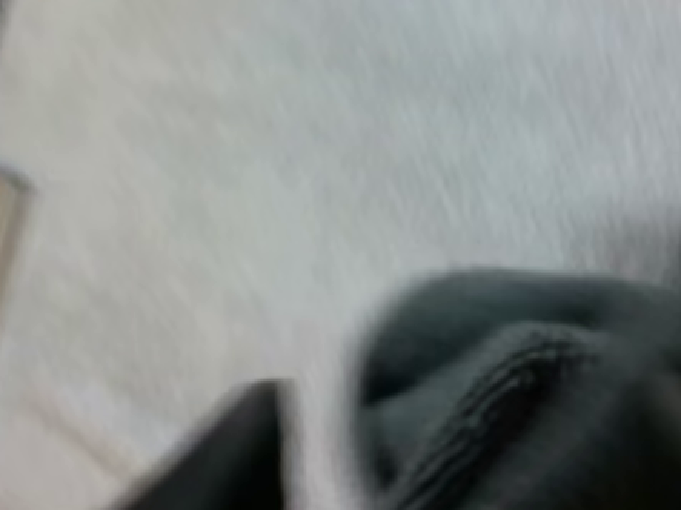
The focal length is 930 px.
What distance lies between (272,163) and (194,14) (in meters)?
0.09

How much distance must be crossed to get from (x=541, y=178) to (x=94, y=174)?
8.75 inches

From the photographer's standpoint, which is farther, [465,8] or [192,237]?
[192,237]

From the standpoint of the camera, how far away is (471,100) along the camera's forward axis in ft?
1.09

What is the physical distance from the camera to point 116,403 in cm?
41.1

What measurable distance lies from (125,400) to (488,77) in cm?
20.5

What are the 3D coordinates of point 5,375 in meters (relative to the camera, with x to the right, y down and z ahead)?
(-0.156, 0.056, 0.457)

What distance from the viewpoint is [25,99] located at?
1.574ft

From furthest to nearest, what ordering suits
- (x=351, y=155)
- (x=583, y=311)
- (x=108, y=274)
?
(x=108, y=274)
(x=351, y=155)
(x=583, y=311)

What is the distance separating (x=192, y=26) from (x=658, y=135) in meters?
0.22

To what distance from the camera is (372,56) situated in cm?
35.9

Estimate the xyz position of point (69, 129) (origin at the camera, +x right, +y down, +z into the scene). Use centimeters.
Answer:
(-12.8, -6.0, 45.6)

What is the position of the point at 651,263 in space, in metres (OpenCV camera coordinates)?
(0.097, 0.003, 0.287)

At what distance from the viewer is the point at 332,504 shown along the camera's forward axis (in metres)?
0.34

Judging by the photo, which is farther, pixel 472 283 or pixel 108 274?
pixel 108 274

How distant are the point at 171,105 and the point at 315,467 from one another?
0.17m

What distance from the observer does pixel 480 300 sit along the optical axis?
0.32 meters

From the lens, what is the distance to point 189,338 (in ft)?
1.29

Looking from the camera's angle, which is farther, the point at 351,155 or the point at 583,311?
the point at 351,155

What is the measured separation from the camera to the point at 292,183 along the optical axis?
0.37 meters

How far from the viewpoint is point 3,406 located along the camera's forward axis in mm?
454

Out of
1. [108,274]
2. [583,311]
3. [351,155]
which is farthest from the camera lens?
[108,274]

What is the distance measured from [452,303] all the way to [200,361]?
0.12 m
